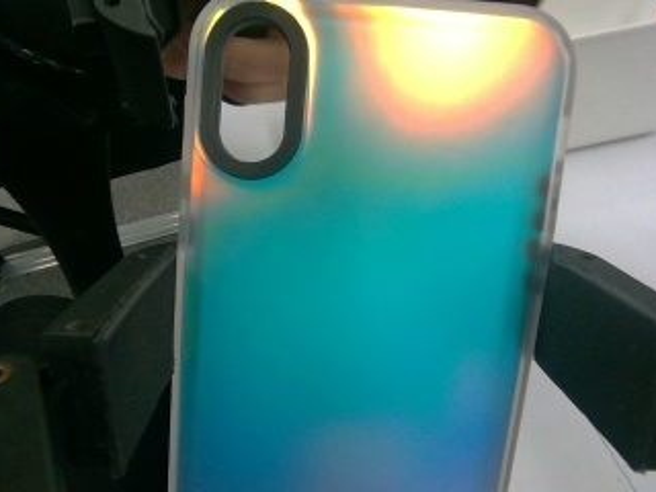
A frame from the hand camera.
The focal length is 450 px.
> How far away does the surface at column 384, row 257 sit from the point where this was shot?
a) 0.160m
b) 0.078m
b
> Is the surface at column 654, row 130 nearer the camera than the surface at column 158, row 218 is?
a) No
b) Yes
b
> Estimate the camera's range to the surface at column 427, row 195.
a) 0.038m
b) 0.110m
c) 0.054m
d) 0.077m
d
